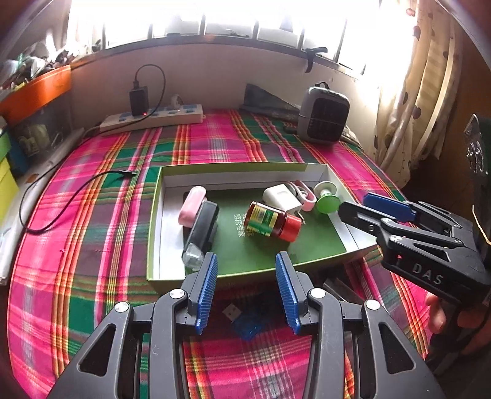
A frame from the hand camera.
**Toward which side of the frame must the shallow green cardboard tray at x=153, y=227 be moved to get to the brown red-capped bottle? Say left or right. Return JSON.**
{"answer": "right"}

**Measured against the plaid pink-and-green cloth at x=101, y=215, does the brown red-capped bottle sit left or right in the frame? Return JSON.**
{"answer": "right"}

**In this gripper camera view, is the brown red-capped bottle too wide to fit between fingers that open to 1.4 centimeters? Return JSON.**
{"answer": true}

